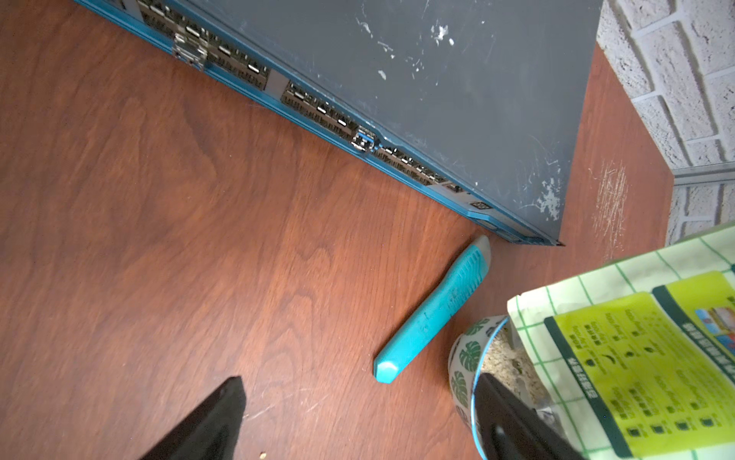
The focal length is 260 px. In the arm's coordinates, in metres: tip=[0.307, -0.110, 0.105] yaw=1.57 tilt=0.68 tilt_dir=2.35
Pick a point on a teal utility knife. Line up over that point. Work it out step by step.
Teal utility knife: pixel (433, 310)
Where the gripper would land: (295, 315)
Gap right in the image ≈ 0.114 m
Gap up in the image ≈ -0.009 m
Image right, in the arm's axes = (cos(yaw), sin(yaw)) = (cos(1.57), sin(1.57)) = (0.001, 1.000)
Image up, in the arm's axes = (-sin(yaw), cos(yaw)) = (-1.000, 0.001)
Move = gap right × image right + gap up × image up = 0.114 × (0.001, 1.000) + (-0.009) × (-1.000, 0.001) = (0.009, 0.114) m
Target = tip + move = (0.307, -0.110) + (0.009, 0.114) = (0.316, 0.004) m
Length of the move = √(0.009² + 0.114²) = 0.114 m
Already lined up (within 0.02 m)? 0.114 ≥ 0.02, so no
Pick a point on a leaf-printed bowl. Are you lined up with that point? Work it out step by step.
Leaf-printed bowl: pixel (463, 358)
Where the gripper would land: (295, 315)
Gap right in the image ≈ 0.128 m
Gap up in the image ≈ -0.044 m
Image right, in the arm's axes = (cos(yaw), sin(yaw)) = (cos(1.57), sin(1.57)) = (0.001, 1.000)
Image up, in the arm's axes = (-sin(yaw), cos(yaw)) = (-1.000, 0.001)
Move = gap right × image right + gap up × image up = 0.128 × (0.001, 1.000) + (-0.044) × (-1.000, 0.001) = (0.044, 0.128) m
Target = tip + move = (0.307, -0.110) + (0.044, 0.128) = (0.351, 0.018) m
Length of the move = √(0.044² + 0.128²) = 0.135 m
Lined up (within 0.02 m)? 0.135 ≥ 0.02, so no
